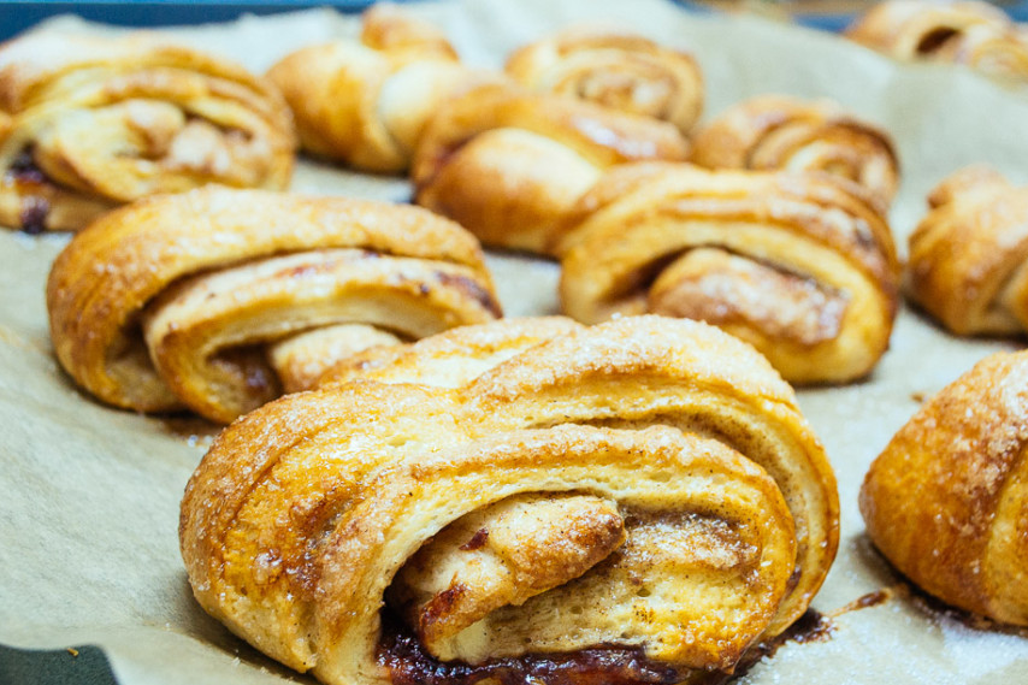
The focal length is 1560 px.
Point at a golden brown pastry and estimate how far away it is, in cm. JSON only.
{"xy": [521, 524], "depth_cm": 22.1}
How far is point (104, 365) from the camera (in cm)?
29.2
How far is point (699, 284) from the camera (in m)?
0.324
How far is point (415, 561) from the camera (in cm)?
22.3
